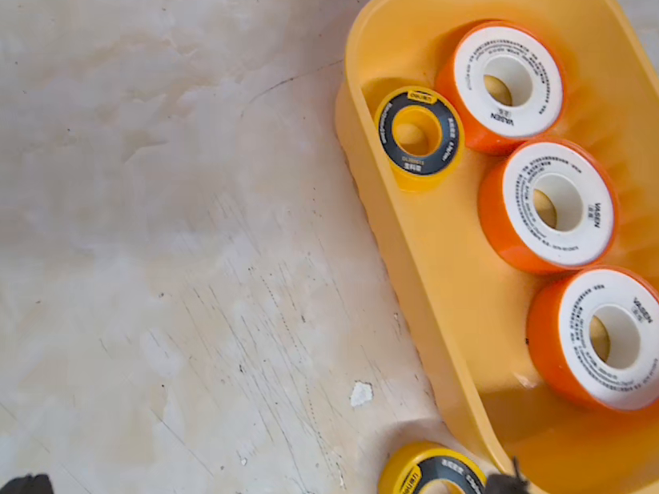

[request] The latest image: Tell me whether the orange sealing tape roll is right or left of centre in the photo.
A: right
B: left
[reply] A
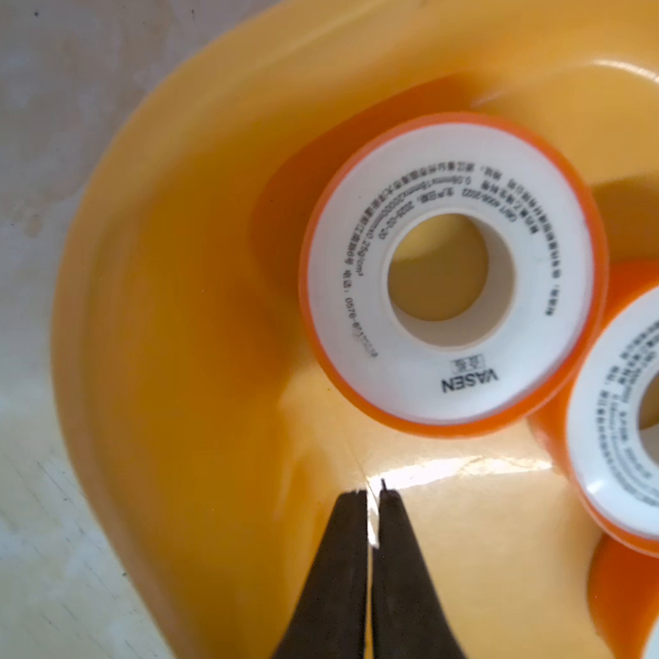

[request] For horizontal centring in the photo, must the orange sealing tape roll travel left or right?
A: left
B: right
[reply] A
